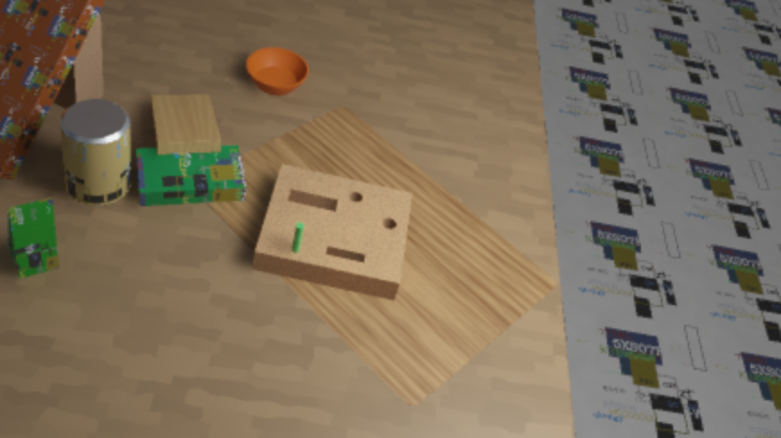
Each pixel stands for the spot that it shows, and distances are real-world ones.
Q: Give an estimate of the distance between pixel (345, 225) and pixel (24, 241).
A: 35.2 cm.
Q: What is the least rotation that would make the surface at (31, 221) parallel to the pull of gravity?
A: 0°.
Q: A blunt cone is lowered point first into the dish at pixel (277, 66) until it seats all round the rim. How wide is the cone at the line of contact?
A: 8.4 cm.
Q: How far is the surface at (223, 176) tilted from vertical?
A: 90°.
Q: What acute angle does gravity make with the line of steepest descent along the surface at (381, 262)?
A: 90°.
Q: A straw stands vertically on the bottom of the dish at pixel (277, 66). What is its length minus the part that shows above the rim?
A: 2.4 cm.
